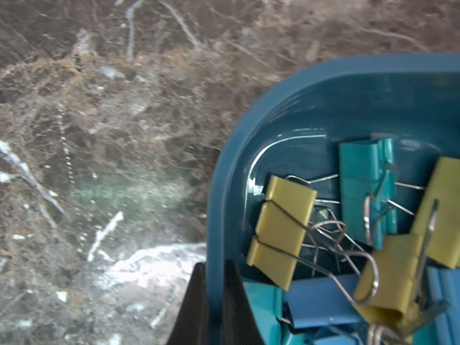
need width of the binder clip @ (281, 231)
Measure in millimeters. Around 23 mm.
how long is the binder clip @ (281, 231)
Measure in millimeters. Around 46 mm.
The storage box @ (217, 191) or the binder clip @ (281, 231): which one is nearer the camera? The storage box.
